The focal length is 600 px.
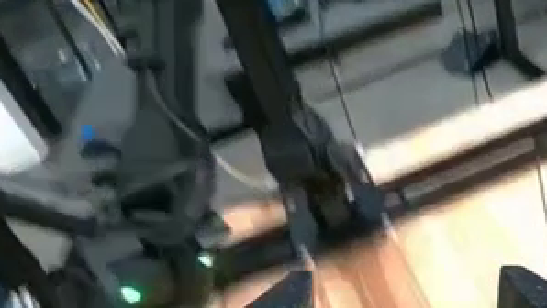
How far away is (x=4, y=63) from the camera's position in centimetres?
383.4

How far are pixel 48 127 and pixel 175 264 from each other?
12.428 feet

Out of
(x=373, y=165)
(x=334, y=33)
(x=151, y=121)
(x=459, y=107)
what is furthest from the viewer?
(x=459, y=107)

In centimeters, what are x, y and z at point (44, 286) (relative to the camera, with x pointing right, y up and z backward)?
(-27.1, -16.1, -74.9)

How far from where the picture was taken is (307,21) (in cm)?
106.3

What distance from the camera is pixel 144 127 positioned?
1.678ft

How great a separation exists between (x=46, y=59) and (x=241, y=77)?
350.7 cm

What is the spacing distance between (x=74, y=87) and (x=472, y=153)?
3.507 meters

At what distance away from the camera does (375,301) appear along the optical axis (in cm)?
65.3

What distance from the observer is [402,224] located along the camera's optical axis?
0.748 metres

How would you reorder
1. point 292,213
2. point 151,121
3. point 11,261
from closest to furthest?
point 151,121
point 11,261
point 292,213

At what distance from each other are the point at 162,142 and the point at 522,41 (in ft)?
9.920

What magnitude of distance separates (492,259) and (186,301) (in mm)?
345

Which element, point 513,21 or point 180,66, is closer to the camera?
point 180,66

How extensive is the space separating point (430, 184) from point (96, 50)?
3.316 metres

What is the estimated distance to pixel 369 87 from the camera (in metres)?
3.281

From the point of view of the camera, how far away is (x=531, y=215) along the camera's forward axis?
66.9 centimetres

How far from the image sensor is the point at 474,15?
134.85 inches

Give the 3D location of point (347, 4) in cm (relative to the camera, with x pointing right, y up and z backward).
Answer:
(13.5, 26.5, -107.1)

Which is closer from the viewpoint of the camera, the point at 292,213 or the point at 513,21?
the point at 292,213

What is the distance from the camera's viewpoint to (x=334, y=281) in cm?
70.6

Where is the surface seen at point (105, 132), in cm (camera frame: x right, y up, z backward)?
(-29.6, 3.6, -112.8)

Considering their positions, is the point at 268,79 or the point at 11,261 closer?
the point at 268,79
